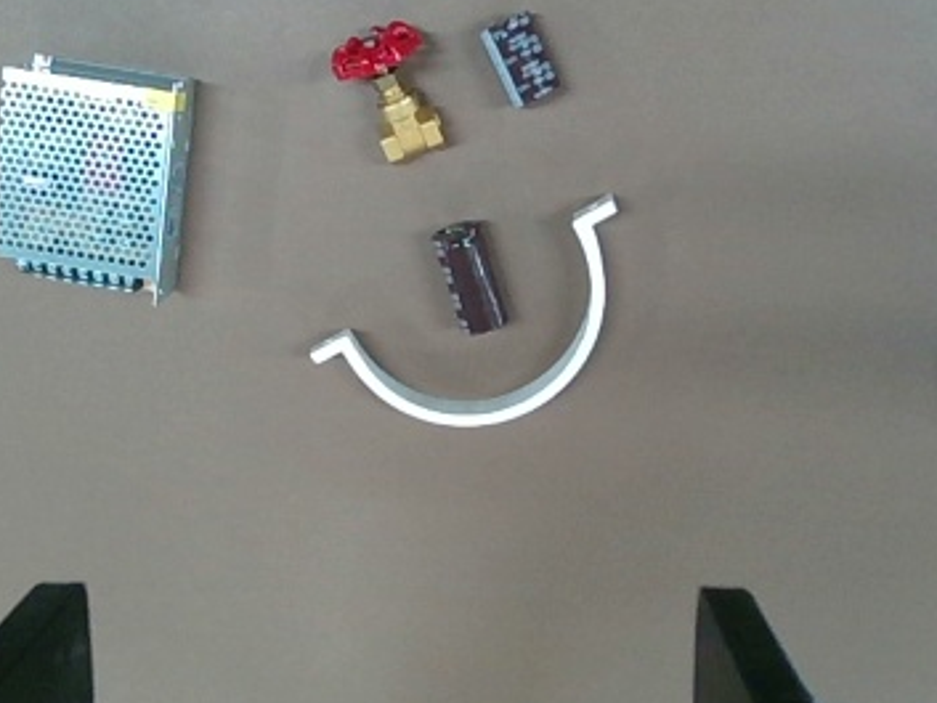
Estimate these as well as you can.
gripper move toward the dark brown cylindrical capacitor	Right by 0.013 m, up by 0.027 m, forward by 0.431 m.
